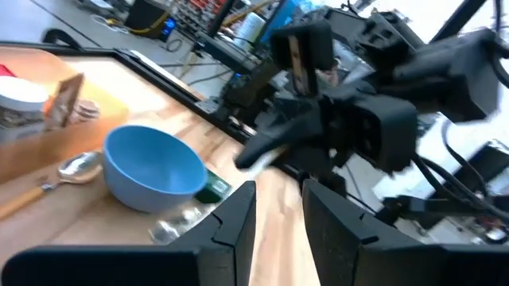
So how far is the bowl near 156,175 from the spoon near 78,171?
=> 107 mm
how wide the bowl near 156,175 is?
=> 144 mm
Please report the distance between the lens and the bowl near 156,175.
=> 413 mm
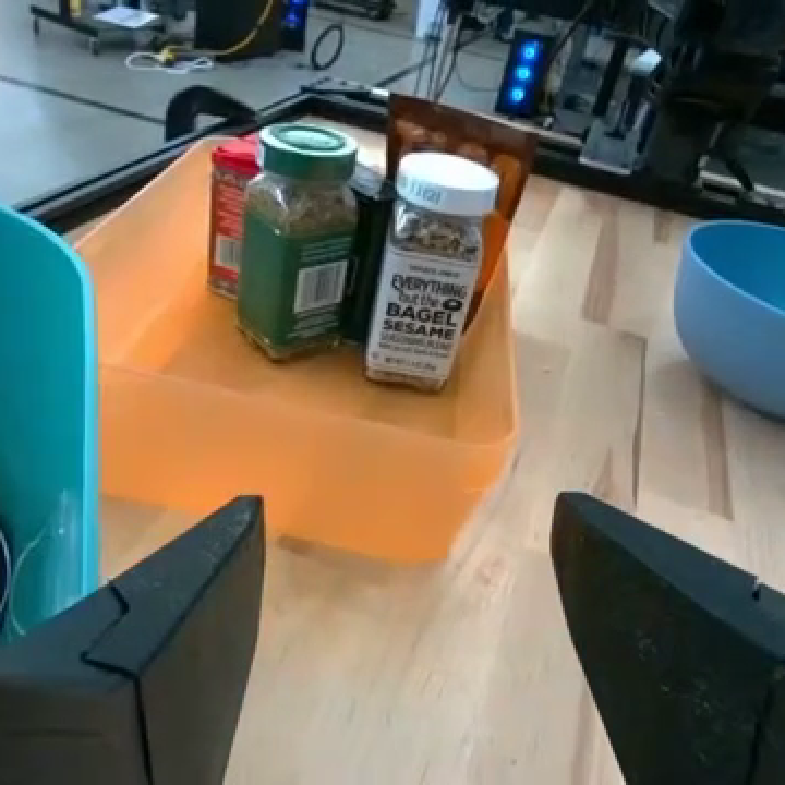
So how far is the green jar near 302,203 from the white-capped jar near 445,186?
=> 65 mm
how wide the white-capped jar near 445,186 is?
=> 42 mm
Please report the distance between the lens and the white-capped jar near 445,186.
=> 293 mm
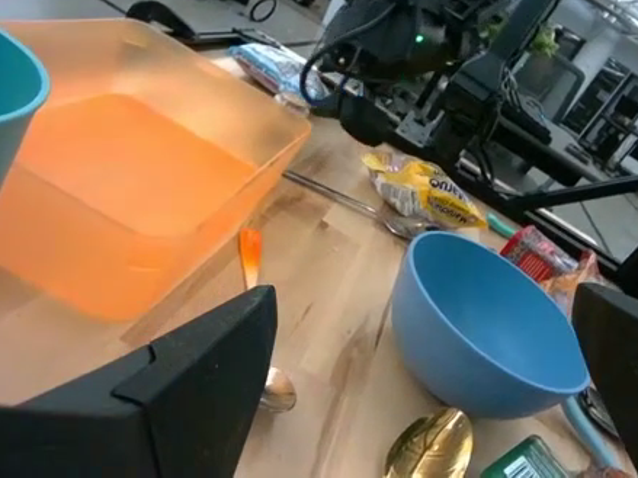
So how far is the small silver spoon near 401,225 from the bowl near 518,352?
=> 190 mm
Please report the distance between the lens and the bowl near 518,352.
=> 373 mm
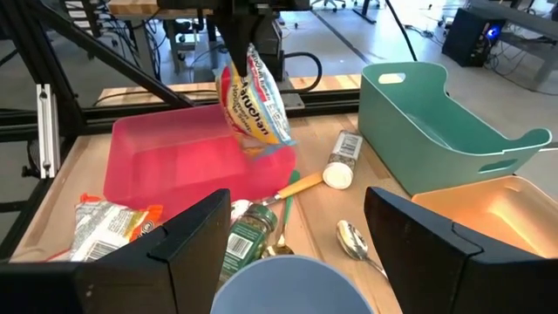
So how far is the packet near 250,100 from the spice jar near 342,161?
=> 184 mm
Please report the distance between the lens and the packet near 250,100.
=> 337 mm
